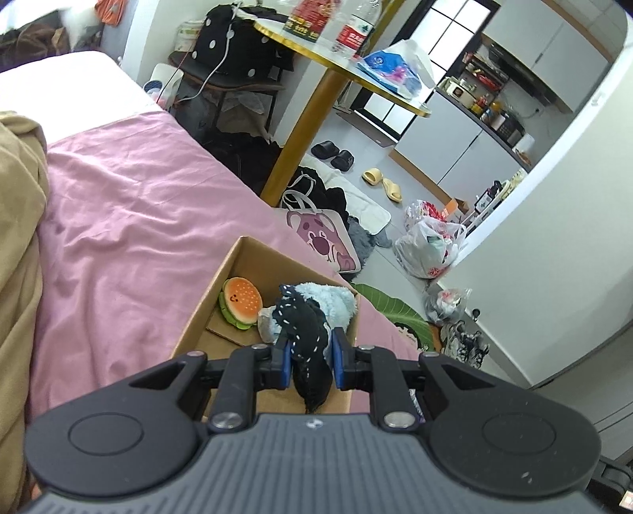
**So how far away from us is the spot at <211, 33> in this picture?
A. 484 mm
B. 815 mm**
B

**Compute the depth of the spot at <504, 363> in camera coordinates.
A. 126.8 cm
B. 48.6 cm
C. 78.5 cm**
A

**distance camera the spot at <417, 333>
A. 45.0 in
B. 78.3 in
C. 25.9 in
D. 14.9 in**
A

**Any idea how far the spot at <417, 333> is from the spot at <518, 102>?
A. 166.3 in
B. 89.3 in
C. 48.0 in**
B

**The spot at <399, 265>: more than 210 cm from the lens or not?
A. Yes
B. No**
B

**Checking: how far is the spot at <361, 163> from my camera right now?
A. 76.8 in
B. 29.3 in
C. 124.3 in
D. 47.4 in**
A

